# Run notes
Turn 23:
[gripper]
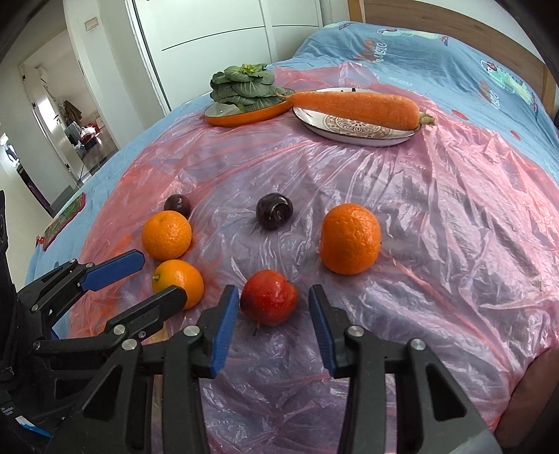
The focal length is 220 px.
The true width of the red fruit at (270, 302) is 1.3 inches.
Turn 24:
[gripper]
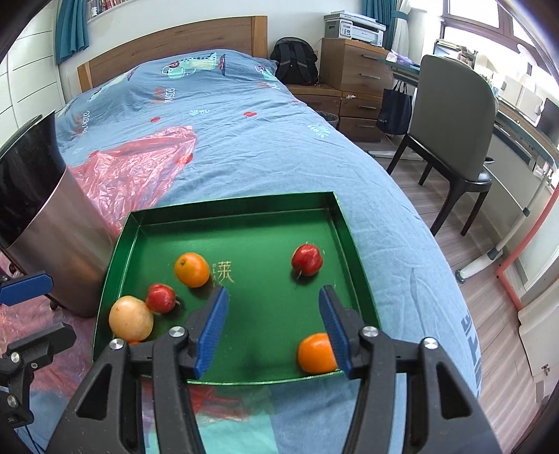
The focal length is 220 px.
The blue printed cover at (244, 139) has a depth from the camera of 17.9 inches.
